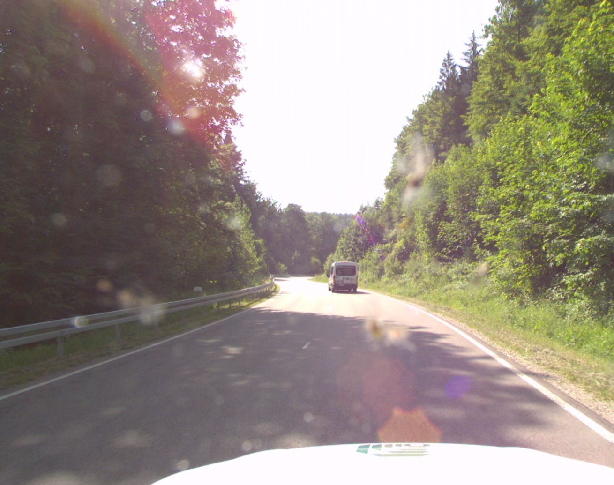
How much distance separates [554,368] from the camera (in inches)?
253

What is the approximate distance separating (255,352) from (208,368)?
1.49m

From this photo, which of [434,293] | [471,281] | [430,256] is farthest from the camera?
[430,256]

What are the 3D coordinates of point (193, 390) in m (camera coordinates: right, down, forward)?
(-1.49, 2.00, 6.47)

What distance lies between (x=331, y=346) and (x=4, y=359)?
259 inches

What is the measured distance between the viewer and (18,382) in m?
7.69

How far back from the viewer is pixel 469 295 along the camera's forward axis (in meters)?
21.5

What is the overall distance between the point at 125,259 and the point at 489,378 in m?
19.8

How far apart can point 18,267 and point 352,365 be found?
11870mm

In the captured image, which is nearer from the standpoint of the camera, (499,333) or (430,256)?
(499,333)

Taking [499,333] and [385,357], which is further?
[499,333]

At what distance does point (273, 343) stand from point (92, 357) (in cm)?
350

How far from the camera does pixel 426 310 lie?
57.9ft

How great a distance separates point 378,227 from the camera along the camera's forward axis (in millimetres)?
74715

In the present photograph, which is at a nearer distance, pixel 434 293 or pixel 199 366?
pixel 199 366

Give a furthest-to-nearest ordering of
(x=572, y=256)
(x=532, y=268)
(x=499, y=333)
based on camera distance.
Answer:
1. (x=532, y=268)
2. (x=572, y=256)
3. (x=499, y=333)

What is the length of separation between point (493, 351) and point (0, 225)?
43.1 ft

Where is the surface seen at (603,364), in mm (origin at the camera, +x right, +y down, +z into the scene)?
(5166, 2083, 7016)

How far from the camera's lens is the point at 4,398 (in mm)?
6749

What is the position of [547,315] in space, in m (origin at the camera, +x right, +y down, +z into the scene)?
(6.87, 2.04, 11.84)

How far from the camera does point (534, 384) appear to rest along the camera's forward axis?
221 inches

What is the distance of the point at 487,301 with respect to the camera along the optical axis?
19.2 metres

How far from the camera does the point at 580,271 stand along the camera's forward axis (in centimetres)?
1173
